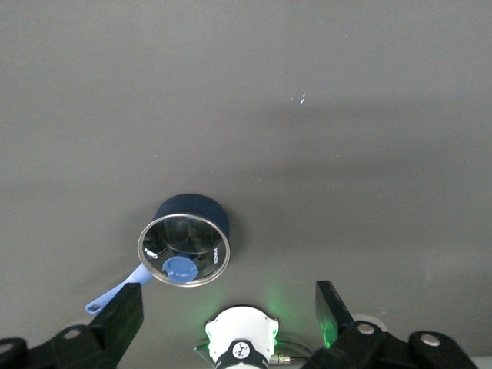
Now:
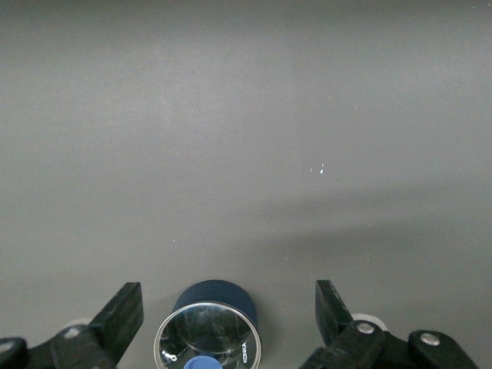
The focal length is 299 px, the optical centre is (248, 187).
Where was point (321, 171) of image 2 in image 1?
[301, 101]
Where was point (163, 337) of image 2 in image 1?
[145, 238]
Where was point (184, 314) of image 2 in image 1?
[164, 222]
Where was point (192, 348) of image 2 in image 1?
[171, 248]
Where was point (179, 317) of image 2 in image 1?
[160, 224]
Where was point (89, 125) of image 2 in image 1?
[61, 27]
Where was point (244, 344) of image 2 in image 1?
[215, 249]
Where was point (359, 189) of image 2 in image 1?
[335, 122]
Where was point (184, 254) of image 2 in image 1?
[164, 169]
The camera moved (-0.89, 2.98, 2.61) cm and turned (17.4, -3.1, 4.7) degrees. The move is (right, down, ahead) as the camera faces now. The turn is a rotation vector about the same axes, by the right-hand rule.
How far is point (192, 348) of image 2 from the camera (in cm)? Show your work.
Match in image 1: (171, 248)
Lens distortion: small
Without the rotation = (171, 248) rotated by (-17.4, 3.1, -4.7) degrees = (190, 357)
Parallax in y = 357 - 348 = 9 px, too small to triangulate
Depth ≈ 49.1 cm
